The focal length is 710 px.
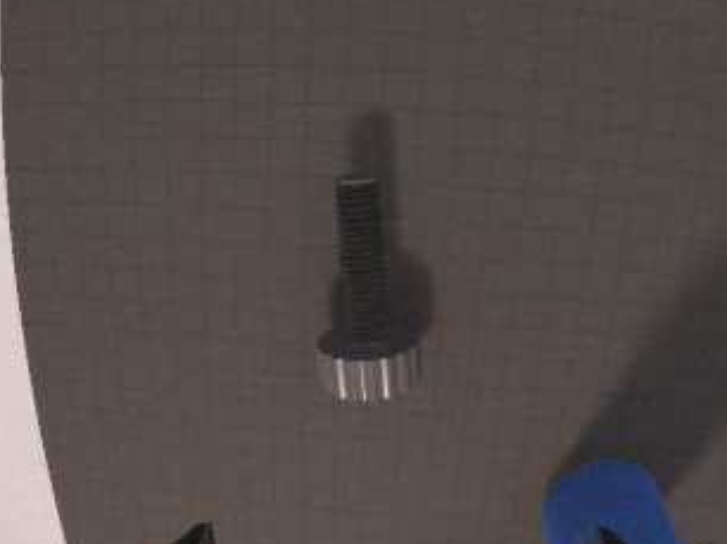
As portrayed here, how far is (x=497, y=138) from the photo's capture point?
25.0cm

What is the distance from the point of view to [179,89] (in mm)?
255

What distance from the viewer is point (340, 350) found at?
25.0cm

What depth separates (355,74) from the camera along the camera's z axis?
0.25 meters

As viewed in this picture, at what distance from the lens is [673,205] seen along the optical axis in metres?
0.25

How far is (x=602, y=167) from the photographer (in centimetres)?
24.9

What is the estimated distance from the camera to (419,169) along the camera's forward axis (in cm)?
25.6

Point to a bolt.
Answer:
(367, 340)

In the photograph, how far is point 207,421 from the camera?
0.30m
